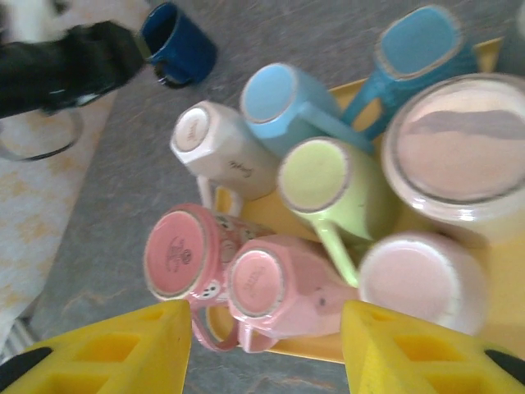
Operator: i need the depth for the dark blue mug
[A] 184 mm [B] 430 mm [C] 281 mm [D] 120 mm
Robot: B
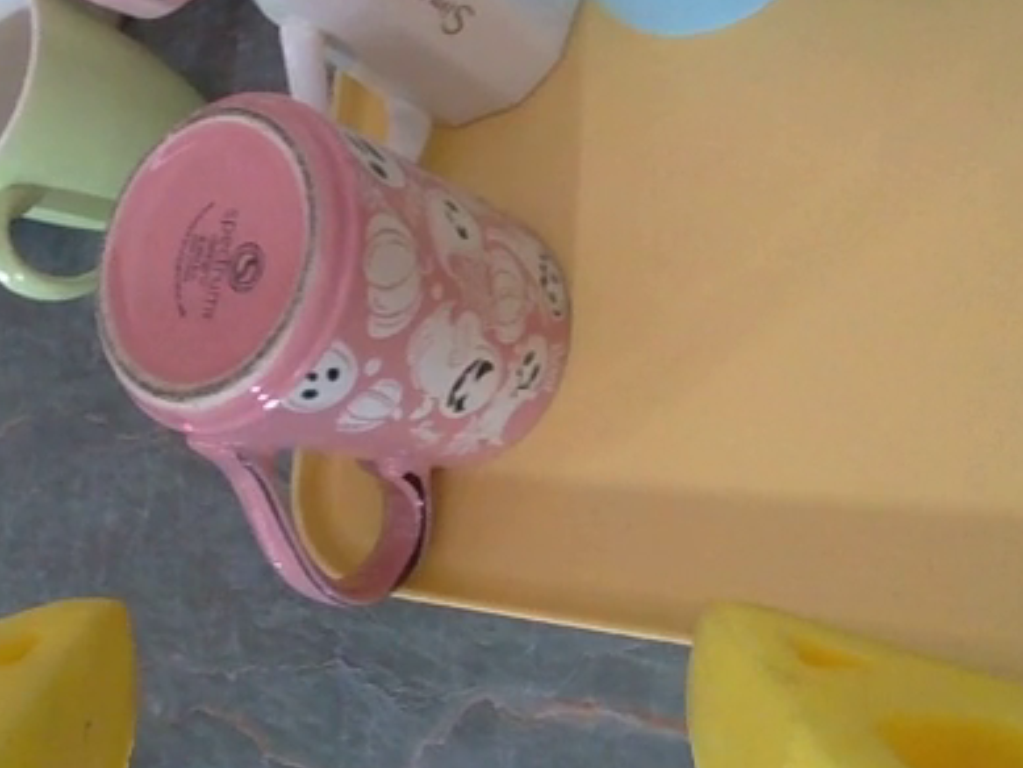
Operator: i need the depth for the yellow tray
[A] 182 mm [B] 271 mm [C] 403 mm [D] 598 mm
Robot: B
